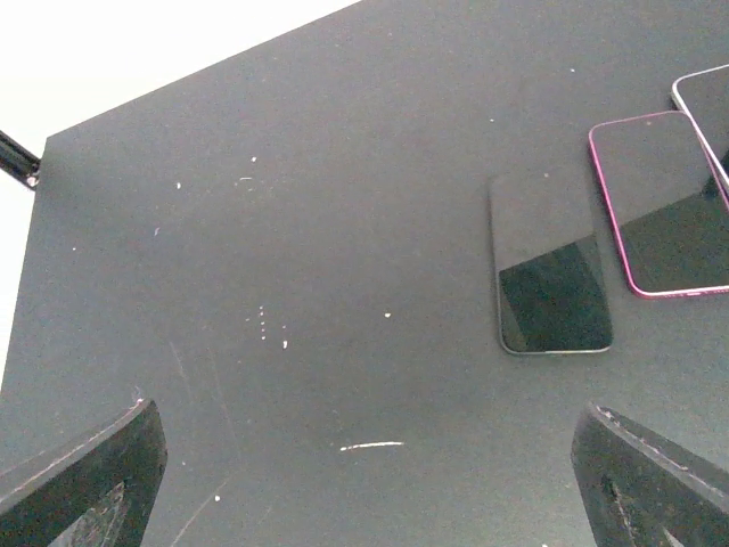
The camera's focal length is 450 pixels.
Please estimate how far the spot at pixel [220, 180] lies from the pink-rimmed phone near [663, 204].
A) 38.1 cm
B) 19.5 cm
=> A) 38.1 cm
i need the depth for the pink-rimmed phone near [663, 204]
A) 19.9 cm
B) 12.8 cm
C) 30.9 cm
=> C) 30.9 cm
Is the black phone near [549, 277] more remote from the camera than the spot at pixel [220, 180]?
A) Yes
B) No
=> B) No
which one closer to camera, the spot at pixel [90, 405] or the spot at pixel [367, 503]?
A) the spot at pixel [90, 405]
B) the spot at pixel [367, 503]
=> B) the spot at pixel [367, 503]
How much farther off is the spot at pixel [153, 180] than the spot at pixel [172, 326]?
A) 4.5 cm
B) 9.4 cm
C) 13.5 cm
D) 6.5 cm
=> B) 9.4 cm
